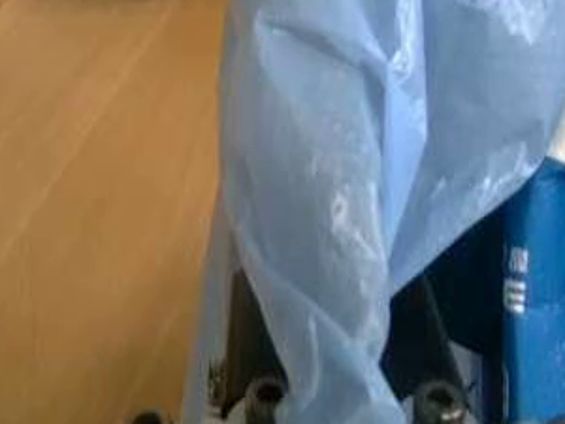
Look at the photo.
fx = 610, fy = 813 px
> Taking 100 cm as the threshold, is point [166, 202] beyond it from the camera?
Nope
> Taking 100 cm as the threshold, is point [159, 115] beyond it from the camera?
Nope
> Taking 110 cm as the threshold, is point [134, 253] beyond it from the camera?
Nope
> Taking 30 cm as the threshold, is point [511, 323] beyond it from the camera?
Nope
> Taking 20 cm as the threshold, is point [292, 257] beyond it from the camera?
Nope
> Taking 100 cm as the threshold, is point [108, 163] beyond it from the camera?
Nope
